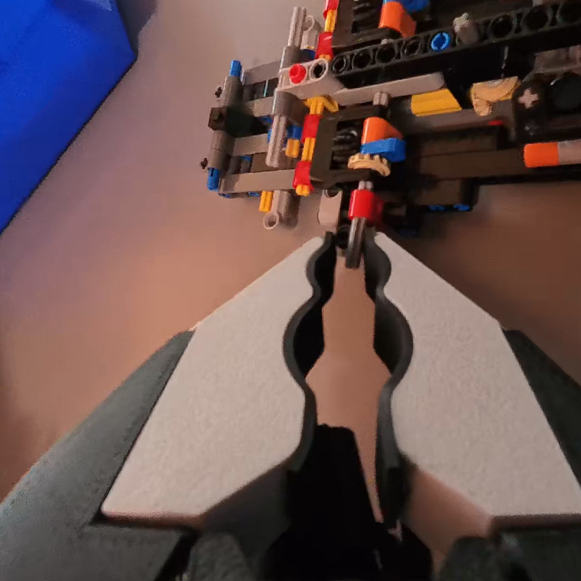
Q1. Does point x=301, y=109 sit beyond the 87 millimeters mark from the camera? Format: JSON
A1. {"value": true}

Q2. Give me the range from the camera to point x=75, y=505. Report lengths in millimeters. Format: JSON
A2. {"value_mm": 69}

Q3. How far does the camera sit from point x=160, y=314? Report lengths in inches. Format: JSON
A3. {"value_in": 9}

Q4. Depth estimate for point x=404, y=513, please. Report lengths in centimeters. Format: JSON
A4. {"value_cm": 7}

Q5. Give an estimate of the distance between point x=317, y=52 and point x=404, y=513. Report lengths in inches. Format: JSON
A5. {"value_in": 6}

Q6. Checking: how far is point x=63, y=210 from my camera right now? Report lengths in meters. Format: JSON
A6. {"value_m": 0.32}

